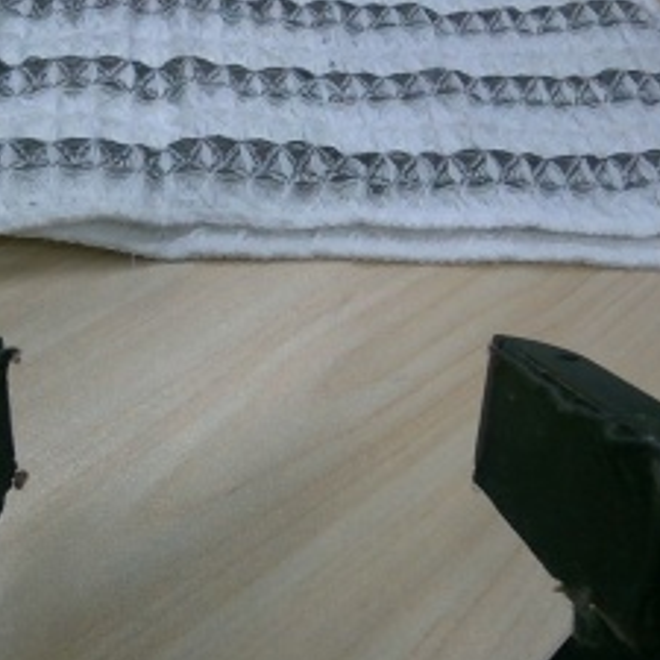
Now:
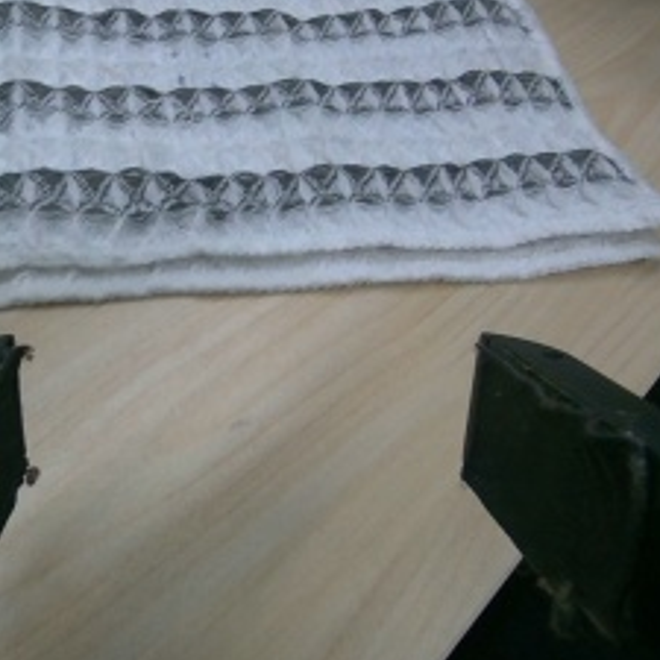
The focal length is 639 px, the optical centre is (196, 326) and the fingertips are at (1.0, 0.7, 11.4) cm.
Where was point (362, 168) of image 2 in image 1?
[507, 154]
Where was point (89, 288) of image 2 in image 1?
[258, 247]
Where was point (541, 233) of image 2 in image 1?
out of view
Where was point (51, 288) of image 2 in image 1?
[224, 245]
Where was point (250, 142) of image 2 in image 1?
[401, 124]
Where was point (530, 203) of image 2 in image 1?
out of view
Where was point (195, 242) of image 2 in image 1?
[355, 211]
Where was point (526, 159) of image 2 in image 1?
out of view
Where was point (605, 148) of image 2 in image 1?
out of view
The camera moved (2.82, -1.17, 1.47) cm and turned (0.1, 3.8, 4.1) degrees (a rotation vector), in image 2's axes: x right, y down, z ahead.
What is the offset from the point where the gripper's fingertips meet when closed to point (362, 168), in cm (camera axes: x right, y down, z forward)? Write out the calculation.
Same point in image 1: (507, 154)
Lens distortion: small
With the camera's turn undone = (507, 154) rotated by (-0.1, -3.8, -4.1) degrees = (444, 140)
Shift in x = 444 − 362 = 82 px
Pixels from centre = 444 − 196 = 248 px
Depth = (focal length × move right − pixels from centre × move ahead) / shift = (639 × 2.82 − 248 × 1.47) / 82 = (1801.98 − 364.56) / 82 = 1437.42 / 82 = 17.5 cm
Right of the camera = (x − centre x) × depth / focal length = (362 − 196) × 17.5 / 639 = 4.5 cm
Down from the camera = (y − centre y) × depth / focal length = (168 − 326) × 17.5 / 639 = -4.3 cm
Offset = (right, down, depth) − fingertips = (4.5, -4.3, 17.5) − (1.0, 0.7, 11.4) = (3.5, -5.0, 6.1) cm
If I closed now, would that point be between the fingertips? no
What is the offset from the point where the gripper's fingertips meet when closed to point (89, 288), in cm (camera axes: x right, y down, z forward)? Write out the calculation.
Same point in image 1: (258, 247)
Lens distortion: small
With the camera's turn undone = (258, 247) rotated by (-0.1, -3.8, -4.1) degrees = (210, 246)
Shift in x = 210 − 89 = 121 px
Pixels from centre = 210 − 196 = 14 px
Depth = (focal length × move right − pixels from centre × move ahead) / shift = (639 × 2.82 − 14 × 1.47) / 121 = (1801.98 − 20.58) / 121 = 1781.4 / 121 = 14.7 cm
Right of the camera = (x − centre x) × depth / focal length = (89 − 196) × 14.7 / 639 = -2.5 cm
Down from the camera = (y − centre y) × depth / focal length = (288 − 326) × 14.7 / 639 = -0.9 cm
Offset = (right, down, depth) − fingertips = (-2.5, -0.9, 14.7) − (1.0, 0.7, 11.4) = (-3.5, -1.6, 3.3) cm
If I closed now, would that point be between the fingertips? no
